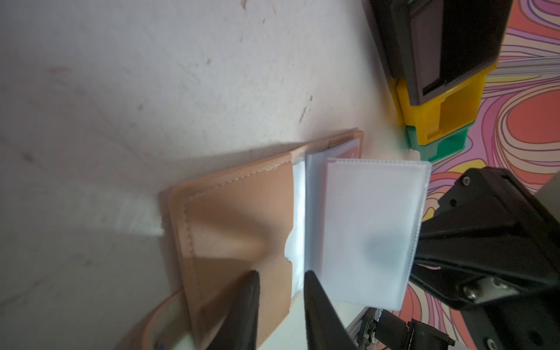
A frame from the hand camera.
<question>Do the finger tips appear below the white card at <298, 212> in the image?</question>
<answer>yes</answer>
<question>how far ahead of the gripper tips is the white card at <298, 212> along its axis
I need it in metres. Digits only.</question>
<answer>0.033</answer>
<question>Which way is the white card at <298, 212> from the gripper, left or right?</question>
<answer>right</answer>
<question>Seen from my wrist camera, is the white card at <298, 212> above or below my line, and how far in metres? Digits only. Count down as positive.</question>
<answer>-0.015</answer>
